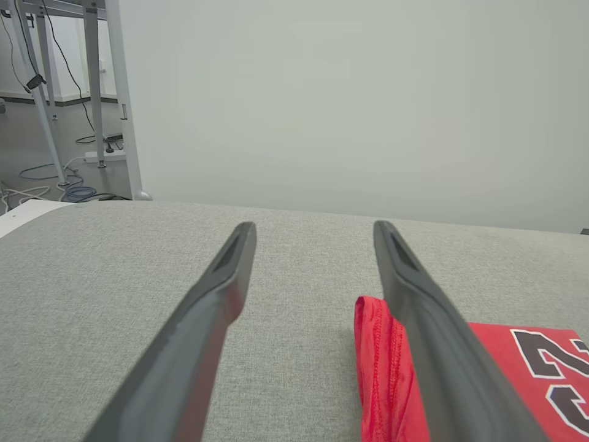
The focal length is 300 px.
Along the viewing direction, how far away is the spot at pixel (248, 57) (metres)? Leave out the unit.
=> 0.596
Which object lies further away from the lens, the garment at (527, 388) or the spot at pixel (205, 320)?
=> garment at (527, 388)
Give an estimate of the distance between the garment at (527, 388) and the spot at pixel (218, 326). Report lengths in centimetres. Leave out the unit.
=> 26.4
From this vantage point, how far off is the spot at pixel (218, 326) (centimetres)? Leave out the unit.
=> 7.3
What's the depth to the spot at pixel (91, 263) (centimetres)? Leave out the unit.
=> 33.5
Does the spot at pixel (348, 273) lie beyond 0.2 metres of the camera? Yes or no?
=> yes
